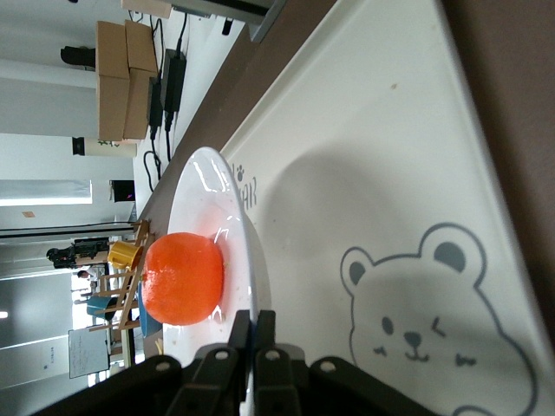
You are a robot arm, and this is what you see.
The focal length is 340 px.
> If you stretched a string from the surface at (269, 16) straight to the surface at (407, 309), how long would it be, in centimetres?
26.5 cm.
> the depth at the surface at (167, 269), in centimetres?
23.2 cm.
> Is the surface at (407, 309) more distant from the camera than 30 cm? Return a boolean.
False
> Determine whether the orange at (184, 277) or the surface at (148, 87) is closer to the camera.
The orange at (184, 277).
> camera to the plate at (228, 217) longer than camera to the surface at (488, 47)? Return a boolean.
True
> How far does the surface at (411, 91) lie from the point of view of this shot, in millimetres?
176 mm.
